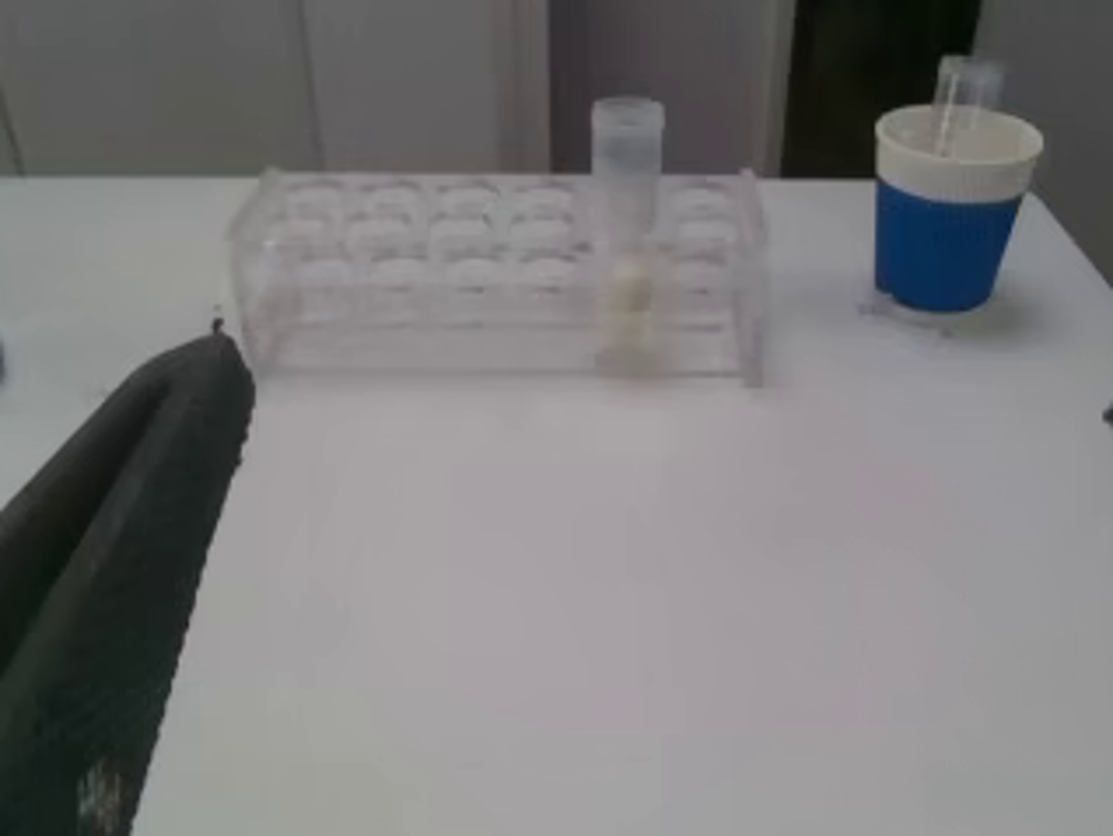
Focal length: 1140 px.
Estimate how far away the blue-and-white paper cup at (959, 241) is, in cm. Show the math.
Physical span ≈ 8.9 cm
Edges: (959, 127), (959, 313)
Span in pixels = 313 − 127 = 186 px
Distance = focal length × physical span / span in pixels = 1140 × 8.9 / 186 = 54.5 cm
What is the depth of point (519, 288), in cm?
51.2
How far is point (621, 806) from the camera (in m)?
0.333
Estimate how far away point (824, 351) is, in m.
0.543
